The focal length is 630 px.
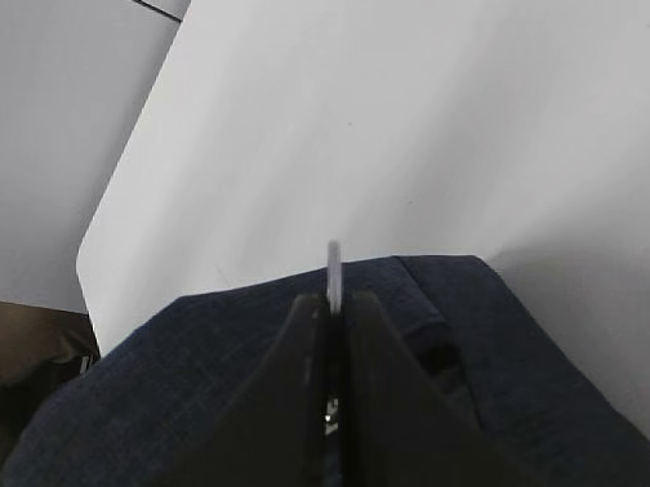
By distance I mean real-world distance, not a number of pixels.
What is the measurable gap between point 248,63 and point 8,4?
265 mm

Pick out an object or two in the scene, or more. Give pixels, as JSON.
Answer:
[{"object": "bag", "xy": [544, 433]}, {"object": "ring", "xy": [334, 262]}]

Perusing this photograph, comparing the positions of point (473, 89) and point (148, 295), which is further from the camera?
point (148, 295)

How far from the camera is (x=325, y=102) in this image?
17.45 inches

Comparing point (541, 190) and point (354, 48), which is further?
point (354, 48)

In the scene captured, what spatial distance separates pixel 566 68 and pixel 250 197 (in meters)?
0.267

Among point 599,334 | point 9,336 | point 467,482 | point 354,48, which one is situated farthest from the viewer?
point 9,336

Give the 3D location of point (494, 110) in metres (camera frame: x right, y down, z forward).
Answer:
(0.088, -0.069, 0.322)

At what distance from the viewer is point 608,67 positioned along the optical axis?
0.277m

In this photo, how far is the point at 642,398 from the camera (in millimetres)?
240

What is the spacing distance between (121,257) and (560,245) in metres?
0.501

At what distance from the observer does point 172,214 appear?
59.7 centimetres

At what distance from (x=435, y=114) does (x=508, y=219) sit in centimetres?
8.7

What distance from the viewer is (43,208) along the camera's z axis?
757 millimetres

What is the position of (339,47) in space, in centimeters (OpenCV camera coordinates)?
(1.1, -14.1, 44.5)

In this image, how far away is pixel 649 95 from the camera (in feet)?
0.852

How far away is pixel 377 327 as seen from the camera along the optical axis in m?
0.102

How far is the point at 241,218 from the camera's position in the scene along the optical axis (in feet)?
1.626
